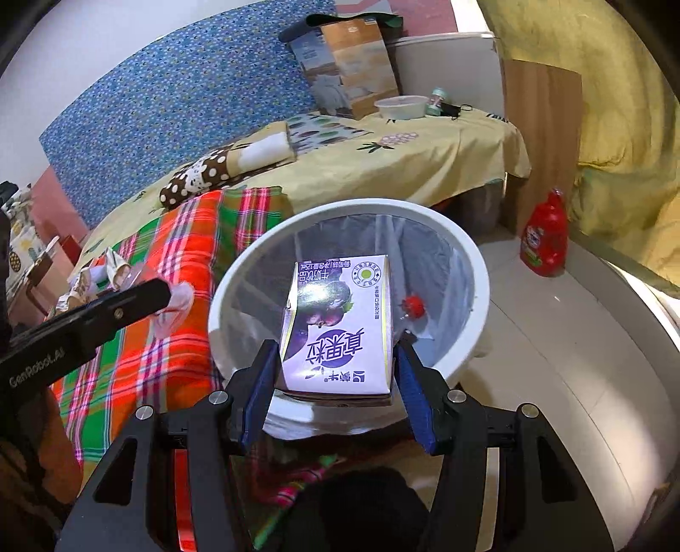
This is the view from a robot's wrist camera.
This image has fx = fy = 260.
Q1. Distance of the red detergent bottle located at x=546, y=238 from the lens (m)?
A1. 0.630 m

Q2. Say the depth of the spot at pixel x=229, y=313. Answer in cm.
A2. 23.0 cm

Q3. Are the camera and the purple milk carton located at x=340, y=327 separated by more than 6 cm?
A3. yes

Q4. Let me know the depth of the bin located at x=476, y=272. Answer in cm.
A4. 17.7 cm

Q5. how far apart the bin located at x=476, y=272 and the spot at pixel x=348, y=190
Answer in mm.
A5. 465 mm

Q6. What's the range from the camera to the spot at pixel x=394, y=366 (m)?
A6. 0.106 m

